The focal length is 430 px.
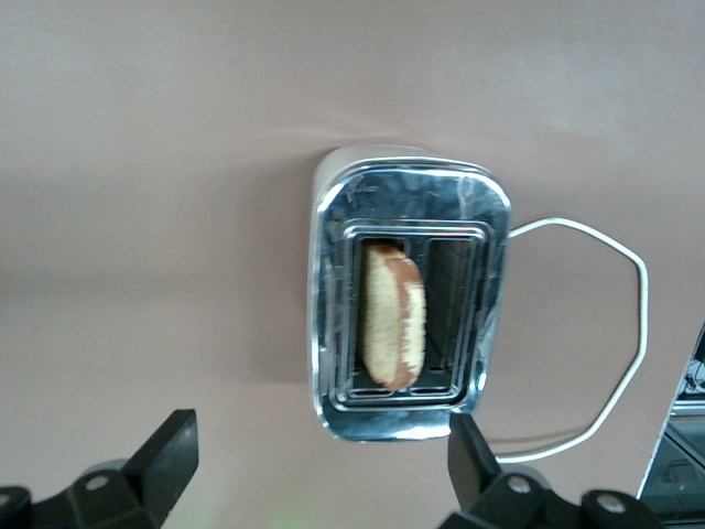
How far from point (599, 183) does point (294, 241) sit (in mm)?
373

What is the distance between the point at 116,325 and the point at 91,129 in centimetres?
22.2

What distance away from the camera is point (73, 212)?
45.4 centimetres

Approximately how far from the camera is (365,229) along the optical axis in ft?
1.02

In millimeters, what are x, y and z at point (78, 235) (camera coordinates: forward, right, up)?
(462, -303, 34)

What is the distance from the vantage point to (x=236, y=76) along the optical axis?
1.406 ft

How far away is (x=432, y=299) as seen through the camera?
0.41 metres

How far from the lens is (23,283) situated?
47.2 centimetres

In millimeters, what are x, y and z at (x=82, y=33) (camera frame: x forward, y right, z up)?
(402, -260, 222)

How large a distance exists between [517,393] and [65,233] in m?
0.60

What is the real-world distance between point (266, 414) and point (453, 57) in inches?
19.21

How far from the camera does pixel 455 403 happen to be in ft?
1.24

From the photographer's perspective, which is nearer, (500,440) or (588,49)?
(588,49)

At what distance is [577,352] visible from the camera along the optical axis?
1.931 feet

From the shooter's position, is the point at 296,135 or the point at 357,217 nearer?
the point at 357,217

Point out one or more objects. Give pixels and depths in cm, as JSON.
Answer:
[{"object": "bread", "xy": [393, 317], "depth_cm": 30.5}]

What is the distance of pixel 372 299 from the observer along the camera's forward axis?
0.33 metres

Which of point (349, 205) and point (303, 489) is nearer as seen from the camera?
point (349, 205)
